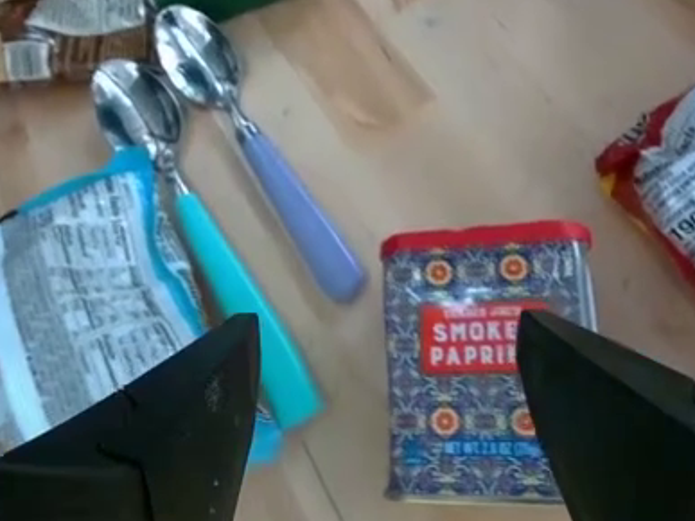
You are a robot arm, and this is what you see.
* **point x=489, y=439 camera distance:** 0.166 m.
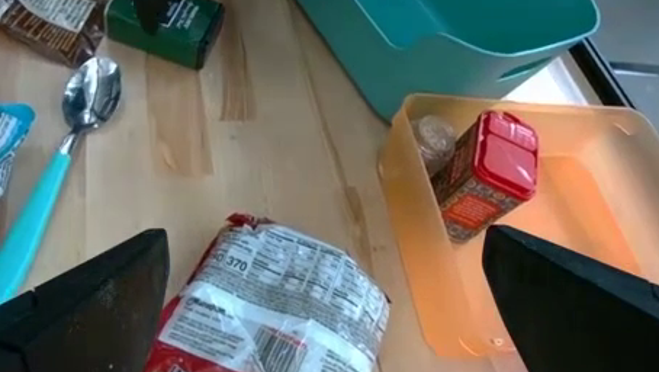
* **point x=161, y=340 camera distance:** 0.258 m.
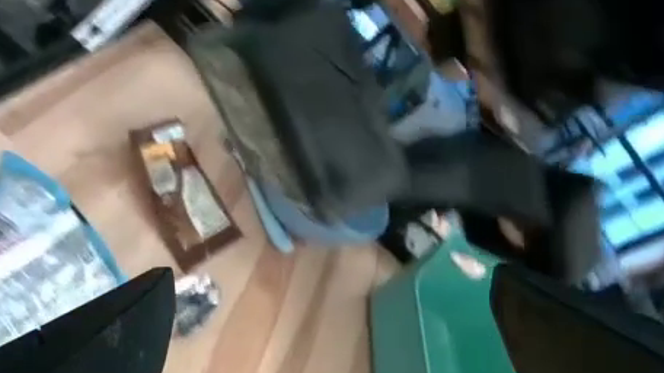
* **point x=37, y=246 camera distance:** 0.235 m.
